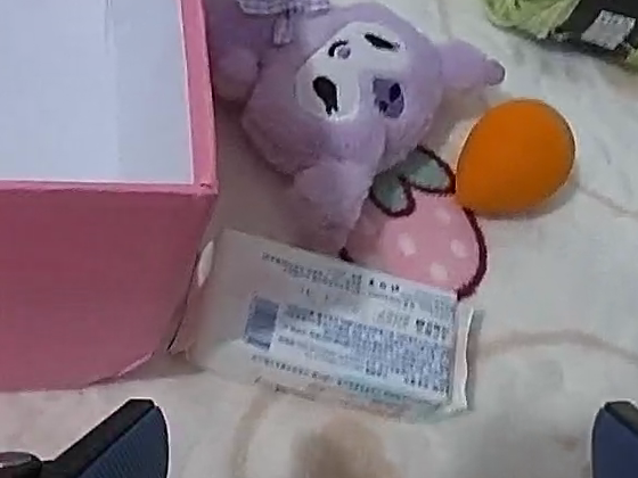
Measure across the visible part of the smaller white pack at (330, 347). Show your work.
True span ≈ 4.4 cm
Opposite edges: (317, 396), (354, 264)
Span in the image = √((354 − 317)² + (396 − 264)²) = 137 px
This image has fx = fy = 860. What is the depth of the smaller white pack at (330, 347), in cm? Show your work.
Depth = focal length × true span / span in the image = 860 × 4.4 / 137 = 27.6 cm
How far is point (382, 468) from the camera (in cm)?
25.5
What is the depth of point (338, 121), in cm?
28.2
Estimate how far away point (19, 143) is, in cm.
26.9
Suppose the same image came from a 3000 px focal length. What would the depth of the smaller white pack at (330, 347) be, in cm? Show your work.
Depth = focal length × true span / span in the image = 3000 × 4.4 / 137 = 96.4 cm
